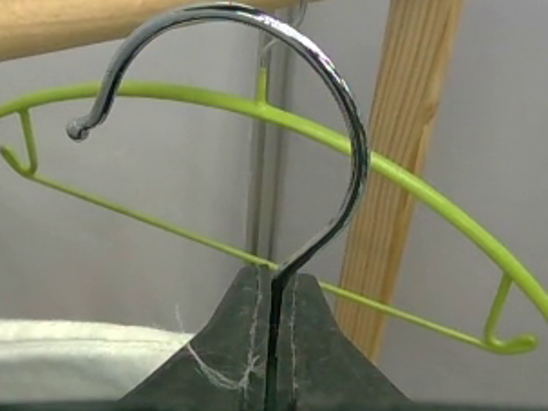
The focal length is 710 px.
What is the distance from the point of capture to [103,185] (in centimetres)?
67.9

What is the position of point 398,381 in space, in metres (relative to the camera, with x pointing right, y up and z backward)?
(0.148, -0.208, -0.839)

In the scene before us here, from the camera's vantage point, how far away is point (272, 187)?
0.851 meters

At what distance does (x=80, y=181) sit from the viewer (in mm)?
656

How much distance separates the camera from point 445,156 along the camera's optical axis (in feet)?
2.252

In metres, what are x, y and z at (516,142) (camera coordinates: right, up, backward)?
(0.217, 0.057, -0.632)

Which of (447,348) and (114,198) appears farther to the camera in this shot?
(447,348)

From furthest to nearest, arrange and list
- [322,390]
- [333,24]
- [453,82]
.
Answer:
[333,24] → [453,82] → [322,390]

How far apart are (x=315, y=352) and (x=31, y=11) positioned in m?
0.224

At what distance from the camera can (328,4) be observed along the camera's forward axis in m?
0.710

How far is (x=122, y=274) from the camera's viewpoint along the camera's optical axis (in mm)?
749

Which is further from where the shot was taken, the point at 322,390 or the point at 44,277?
the point at 44,277

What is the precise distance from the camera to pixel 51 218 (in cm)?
64.6

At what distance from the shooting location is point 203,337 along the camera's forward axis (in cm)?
10.4

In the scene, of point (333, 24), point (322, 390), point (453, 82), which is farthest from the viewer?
point (333, 24)

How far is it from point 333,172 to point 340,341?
69.3 cm

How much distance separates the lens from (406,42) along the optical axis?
1.530 feet

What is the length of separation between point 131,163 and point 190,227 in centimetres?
13.7

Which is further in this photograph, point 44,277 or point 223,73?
point 223,73

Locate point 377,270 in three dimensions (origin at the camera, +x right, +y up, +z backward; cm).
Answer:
(8.1, -5.2, -56.1)

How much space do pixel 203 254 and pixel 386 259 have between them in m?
0.339

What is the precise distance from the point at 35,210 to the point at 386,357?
0.440 m

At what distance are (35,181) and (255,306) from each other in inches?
21.18
